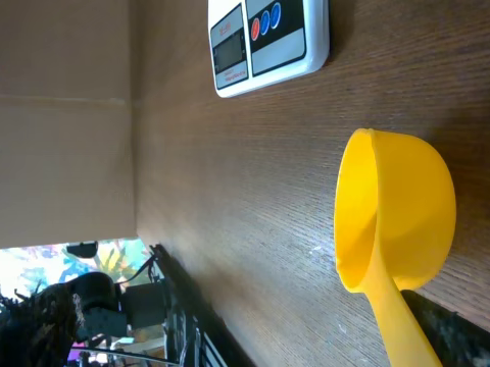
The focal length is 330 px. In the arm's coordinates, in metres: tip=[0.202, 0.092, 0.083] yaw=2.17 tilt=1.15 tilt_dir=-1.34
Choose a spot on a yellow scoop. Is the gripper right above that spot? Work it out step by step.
Yellow scoop: at (396, 205)
Where the gripper would land: (446, 259)
Gap right in the image ≈ 0.007 m (measured parallel to the ground, though from here the point appears left of the landing spot)
Gap up in the image ≈ 0.026 m
Image right, in the arm's axes = (cos(yaw), sin(yaw)) = (cos(2.17), sin(2.17)) = (-0.564, 0.826)
Image up, in the arm's axes = (-sin(yaw), cos(yaw)) = (-0.826, -0.564)
Move = gap right × image right + gap up × image up = 0.007 × (-0.564, 0.826) + 0.026 × (-0.826, -0.564) = (-0.025, -0.009) m
New position = tip + move = (0.202, 0.092) + (-0.025, -0.009) = (0.177, 0.083) m
Length of the move = √((-0.025)² + (-0.009)²) = 0.027 m
Lined up (within 0.02 m)? 0.027 ≥ 0.02, so no
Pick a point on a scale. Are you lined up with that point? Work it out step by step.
Scale: at (270, 35)
Where the gripper would land: (446, 259)
Gap right in the image ≈ -0.115 m
Gap up in the image ≈ 0.121 m
Image right, in the arm's axes = (cos(yaw), sin(yaw)) = (cos(2.17), sin(2.17)) = (-0.564, 0.826)
Image up, in the arm's axes = (-sin(yaw), cos(yaw)) = (-0.826, -0.564)
Move = gap right × image right + gap up × image up = -0.115 × (-0.564, 0.826) + 0.121 × (-0.826, -0.564) = (-0.035, -0.163) m
New position = tip + move = (0.202, 0.092) + (-0.035, -0.163) = (0.167, -0.071) m
Length of the move = √((-0.035)² + (-0.163)²) = 0.167 m
Lined up (within 0.02 m)? 0.167 ≥ 0.02, so no
